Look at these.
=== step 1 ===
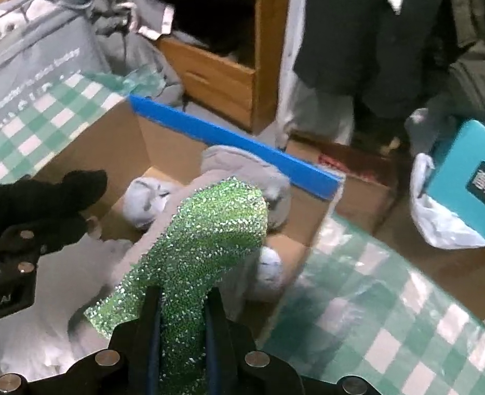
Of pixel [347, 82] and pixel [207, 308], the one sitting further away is pixel [347, 82].
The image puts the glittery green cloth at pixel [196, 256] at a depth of 118 mm.
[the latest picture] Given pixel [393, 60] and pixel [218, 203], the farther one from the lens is pixel [393, 60].
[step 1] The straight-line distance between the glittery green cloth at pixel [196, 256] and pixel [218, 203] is 24 mm.
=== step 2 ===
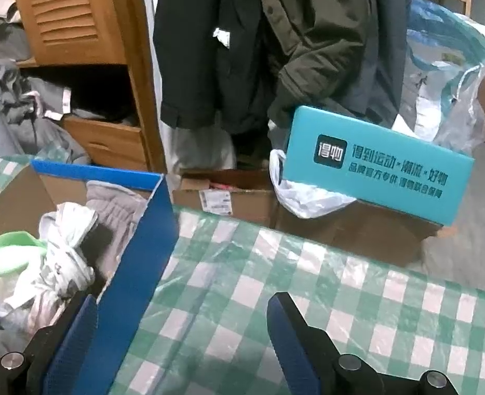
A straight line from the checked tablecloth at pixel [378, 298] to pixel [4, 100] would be 1073 mm long.
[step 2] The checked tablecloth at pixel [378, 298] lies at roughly 359 mm from the camera.
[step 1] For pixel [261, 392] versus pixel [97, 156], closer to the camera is pixel [261, 392].
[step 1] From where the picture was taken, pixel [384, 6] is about 389 mm away.
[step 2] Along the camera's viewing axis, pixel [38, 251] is 277 mm out.
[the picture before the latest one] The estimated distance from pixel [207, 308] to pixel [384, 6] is 491 mm.
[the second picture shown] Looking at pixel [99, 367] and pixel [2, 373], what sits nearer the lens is pixel [2, 373].
